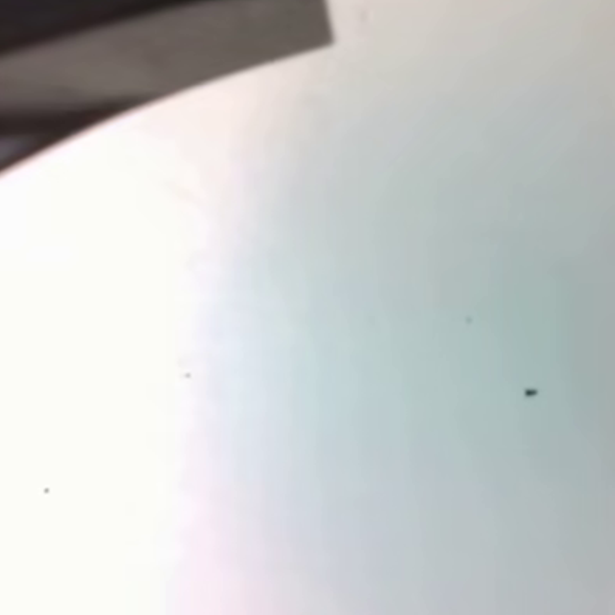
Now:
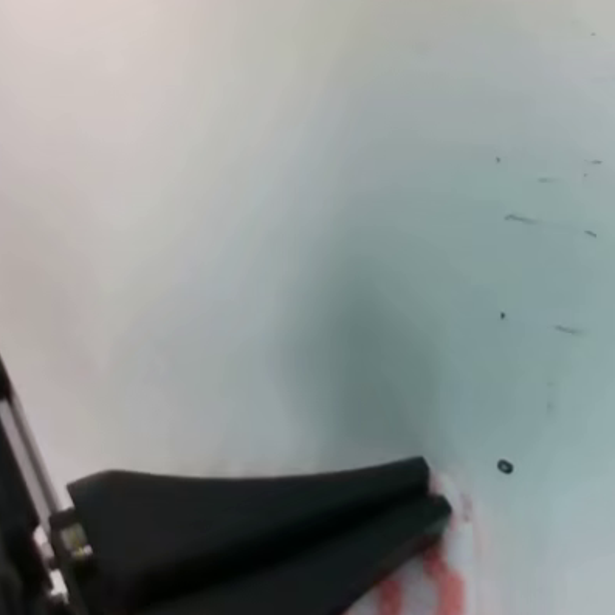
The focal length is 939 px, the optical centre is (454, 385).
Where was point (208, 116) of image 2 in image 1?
out of view
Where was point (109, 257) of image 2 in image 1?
out of view
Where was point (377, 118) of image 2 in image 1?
out of view
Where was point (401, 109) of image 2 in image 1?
out of view
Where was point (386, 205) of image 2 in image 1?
out of view
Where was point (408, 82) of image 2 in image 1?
out of view
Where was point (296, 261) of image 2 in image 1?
out of view
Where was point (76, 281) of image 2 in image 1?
out of view
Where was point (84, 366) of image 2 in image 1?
out of view
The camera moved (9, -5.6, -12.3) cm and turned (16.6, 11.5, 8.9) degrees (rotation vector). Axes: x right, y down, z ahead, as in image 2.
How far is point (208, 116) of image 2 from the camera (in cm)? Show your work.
In image 1: out of view, so can't triangulate
Depth ≈ 24.7 cm
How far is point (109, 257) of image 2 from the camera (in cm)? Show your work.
In image 1: out of view, so can't triangulate
Depth ≈ 25.5 cm
